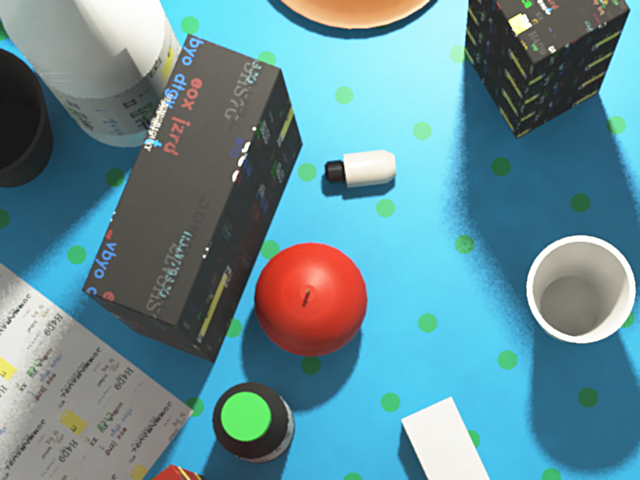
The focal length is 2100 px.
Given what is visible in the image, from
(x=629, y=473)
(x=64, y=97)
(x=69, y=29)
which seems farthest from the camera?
(x=629, y=473)

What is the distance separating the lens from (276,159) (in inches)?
52.59

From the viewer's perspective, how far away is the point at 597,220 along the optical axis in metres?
1.420

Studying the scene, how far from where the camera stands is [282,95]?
4.123ft

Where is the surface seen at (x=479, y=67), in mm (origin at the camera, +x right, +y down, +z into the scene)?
(108, -116, 1413)

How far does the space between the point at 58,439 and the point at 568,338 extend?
35.5 centimetres

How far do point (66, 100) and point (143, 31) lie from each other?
0.113 m

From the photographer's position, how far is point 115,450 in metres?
1.412

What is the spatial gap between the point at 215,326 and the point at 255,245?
0.233 feet

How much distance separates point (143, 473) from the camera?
1.408 metres

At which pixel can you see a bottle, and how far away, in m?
(253, 422), 1.298 m

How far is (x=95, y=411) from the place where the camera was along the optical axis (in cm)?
141.6

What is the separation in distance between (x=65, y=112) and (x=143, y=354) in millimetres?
177

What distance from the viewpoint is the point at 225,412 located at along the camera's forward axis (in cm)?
130.0

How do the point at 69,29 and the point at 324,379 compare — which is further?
the point at 324,379

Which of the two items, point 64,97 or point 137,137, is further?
point 137,137

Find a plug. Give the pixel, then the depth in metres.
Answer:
[361, 169], 1.410 metres

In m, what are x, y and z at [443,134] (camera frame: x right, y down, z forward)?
(0.085, -0.072, 1.434)

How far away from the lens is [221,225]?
121.5cm
